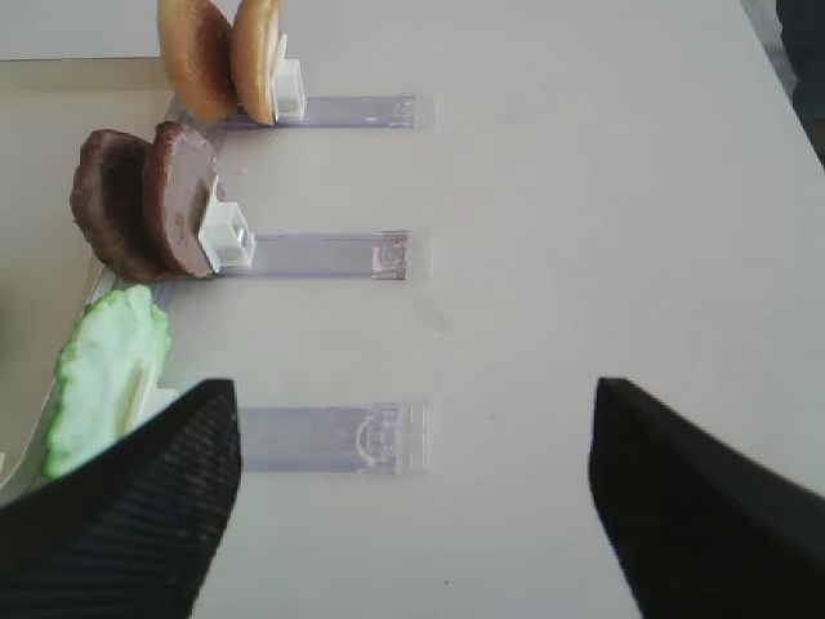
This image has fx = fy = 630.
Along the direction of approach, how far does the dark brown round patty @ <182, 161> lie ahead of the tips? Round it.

Something like 25 cm.

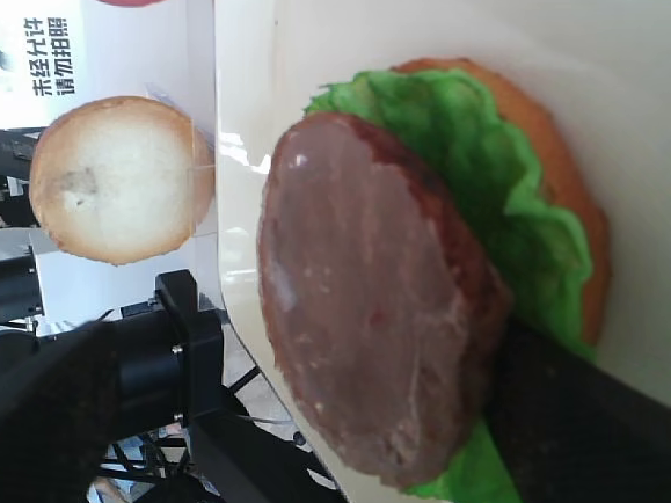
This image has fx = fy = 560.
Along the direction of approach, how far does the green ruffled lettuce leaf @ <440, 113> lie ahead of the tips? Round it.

Something like 3 cm.

